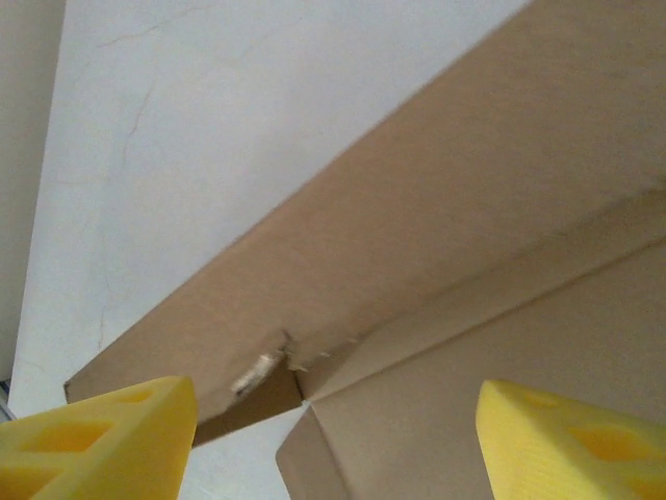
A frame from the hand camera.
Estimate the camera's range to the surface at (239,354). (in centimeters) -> I'd say 14.8 centimeters.
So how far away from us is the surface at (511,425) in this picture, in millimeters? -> Looks like 77 millimeters.
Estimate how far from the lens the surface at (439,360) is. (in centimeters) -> Estimated at 25.8 centimeters.
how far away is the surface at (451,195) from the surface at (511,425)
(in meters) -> Roughly 0.056 meters in a straight line.
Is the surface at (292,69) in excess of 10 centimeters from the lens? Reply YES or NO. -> YES.
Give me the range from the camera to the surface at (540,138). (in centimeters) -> Depth: 9.6 centimeters.
